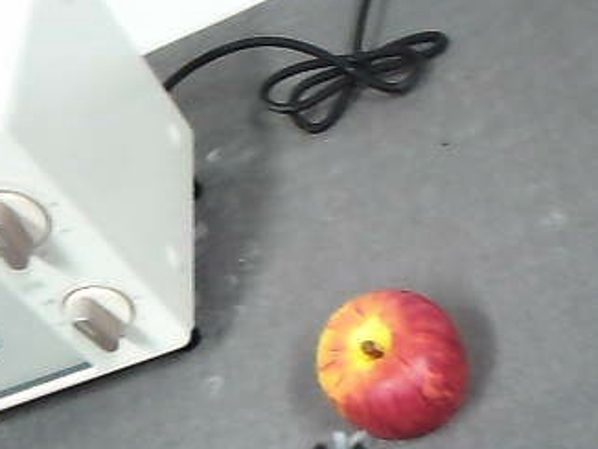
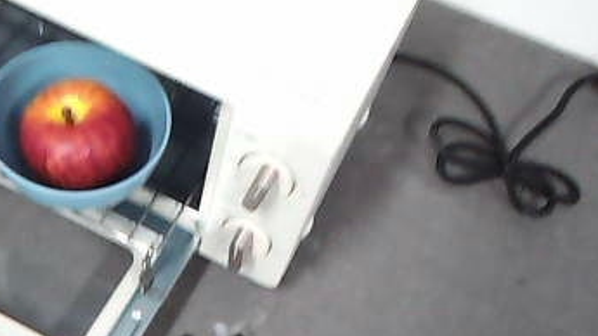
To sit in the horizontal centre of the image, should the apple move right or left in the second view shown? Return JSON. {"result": "right"}
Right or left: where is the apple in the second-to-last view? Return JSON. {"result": "right"}
